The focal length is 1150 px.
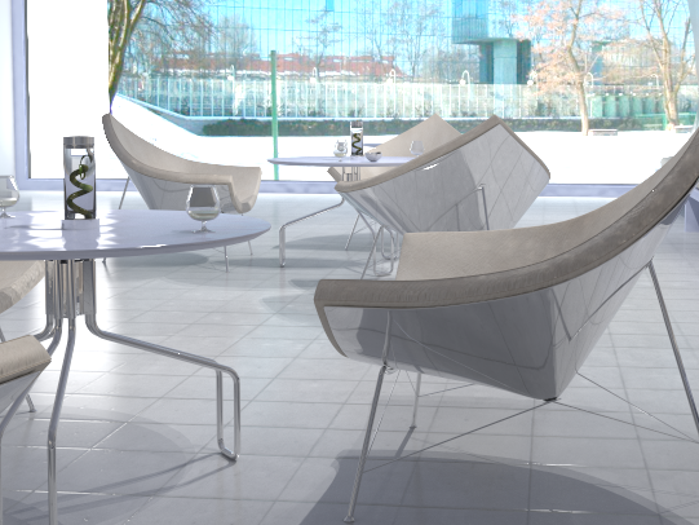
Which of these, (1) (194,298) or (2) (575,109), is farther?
(2) (575,109)

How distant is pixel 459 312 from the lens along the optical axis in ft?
6.55

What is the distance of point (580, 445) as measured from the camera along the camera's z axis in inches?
105

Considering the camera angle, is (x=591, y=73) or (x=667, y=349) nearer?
(x=667, y=349)

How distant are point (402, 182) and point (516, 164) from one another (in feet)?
1.55

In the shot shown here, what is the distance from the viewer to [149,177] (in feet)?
17.9

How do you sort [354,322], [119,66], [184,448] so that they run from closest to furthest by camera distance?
[354,322]
[184,448]
[119,66]

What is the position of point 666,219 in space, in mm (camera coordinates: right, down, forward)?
(587, -80, 2092)

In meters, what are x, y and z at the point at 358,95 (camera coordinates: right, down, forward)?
(0.10, -1.79, 12.19)

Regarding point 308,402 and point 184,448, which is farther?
point 308,402

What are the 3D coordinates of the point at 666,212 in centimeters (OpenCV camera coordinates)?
(59, -9, 209)

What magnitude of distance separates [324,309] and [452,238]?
0.83 meters

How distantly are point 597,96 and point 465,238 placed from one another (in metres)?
9.39

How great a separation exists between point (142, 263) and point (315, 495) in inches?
146

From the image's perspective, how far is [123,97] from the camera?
12644 millimetres

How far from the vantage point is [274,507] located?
7.48ft

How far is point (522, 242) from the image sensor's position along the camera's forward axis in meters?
2.76

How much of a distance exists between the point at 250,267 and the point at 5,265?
2.78 m

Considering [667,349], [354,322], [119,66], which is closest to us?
[354,322]

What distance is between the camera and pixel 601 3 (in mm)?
11630

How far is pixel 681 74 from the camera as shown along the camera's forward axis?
1158 centimetres

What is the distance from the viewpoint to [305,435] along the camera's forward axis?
2.77 m

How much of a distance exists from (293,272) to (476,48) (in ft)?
22.8
